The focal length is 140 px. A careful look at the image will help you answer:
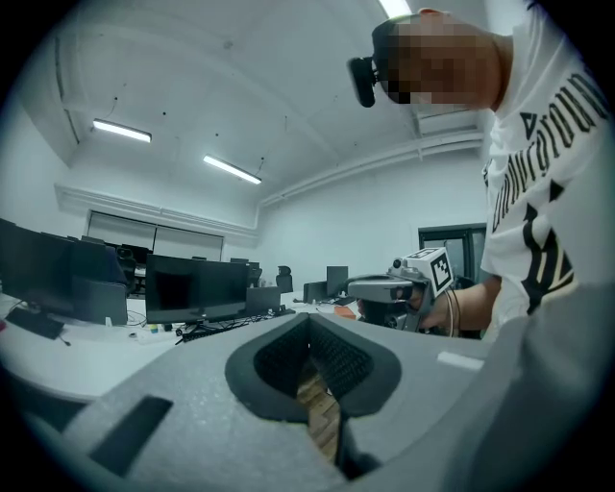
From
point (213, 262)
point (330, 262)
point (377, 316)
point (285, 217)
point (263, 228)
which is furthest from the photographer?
point (263, 228)

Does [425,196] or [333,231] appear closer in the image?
[425,196]

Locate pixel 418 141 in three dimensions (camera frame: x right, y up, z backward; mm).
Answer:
(1559, 1436, -1480)

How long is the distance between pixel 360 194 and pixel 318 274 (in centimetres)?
175.7

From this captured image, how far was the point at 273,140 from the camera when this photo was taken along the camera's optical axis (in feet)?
7.848

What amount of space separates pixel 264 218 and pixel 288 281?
279.3cm

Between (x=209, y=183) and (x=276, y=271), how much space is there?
9.973 ft

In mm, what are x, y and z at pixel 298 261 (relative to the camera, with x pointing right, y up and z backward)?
(-203, -414, -3309)

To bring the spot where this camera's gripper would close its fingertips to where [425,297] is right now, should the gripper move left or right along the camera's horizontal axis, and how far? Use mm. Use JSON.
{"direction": "right", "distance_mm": 194}

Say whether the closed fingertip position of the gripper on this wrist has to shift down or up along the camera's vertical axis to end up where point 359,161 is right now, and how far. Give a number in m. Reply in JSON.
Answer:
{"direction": "up", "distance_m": 1.410}

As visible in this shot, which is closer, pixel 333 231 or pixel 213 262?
pixel 213 262

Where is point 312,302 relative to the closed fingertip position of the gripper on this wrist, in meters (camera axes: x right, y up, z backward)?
(0.059, -0.646, -1.553)

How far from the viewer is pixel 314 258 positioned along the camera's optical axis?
3.013 m

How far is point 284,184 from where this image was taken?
3.956 m

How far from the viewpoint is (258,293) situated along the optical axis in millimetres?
1166

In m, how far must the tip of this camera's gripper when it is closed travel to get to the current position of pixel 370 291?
0.150

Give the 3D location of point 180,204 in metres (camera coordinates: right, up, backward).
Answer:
(-3.103, 0.973, -2.813)

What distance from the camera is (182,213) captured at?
2.624m

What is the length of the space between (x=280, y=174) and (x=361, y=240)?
8.571 ft

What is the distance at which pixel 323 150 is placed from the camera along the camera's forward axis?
257.7cm

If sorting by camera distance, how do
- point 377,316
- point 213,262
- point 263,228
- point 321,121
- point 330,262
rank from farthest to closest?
point 263,228 → point 330,262 → point 321,121 → point 213,262 → point 377,316

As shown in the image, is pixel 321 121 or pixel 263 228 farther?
pixel 263 228

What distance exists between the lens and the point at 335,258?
8.797 feet

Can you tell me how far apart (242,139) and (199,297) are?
2909 millimetres

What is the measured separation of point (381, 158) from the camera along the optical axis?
1.913 metres

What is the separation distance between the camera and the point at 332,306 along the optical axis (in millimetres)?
1593

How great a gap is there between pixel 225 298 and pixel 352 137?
9.649 feet
